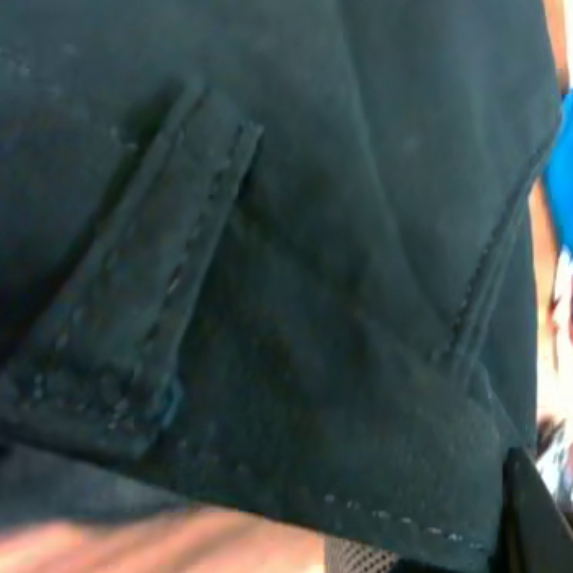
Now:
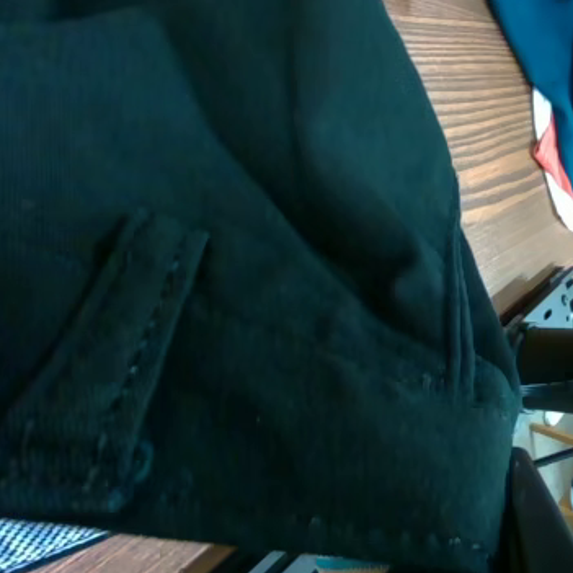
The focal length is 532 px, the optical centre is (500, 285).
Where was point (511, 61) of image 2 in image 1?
[549, 225]
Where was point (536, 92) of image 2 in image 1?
[563, 252]
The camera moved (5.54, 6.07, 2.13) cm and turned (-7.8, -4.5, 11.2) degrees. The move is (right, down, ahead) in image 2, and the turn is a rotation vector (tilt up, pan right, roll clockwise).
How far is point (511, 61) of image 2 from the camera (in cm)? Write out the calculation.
Match in image 1: (549, 225)
Lens distortion: small
Corrected for the turn = (549, 225) rotated by (7.8, 4.5, -11.2) degrees = (573, 137)
Shift in y = 137 - 61 = 76 px
Pixels from centre = 137 - 285 = -148 px
Depth = (focal length * move down - pixels from centre * move ahead) / shift = (532 * 6.07 - (-148) * 2.13) / 76 = (3229.24 - (-315.24)) / 76 = 3544.48 / 76 = 46.6 cm
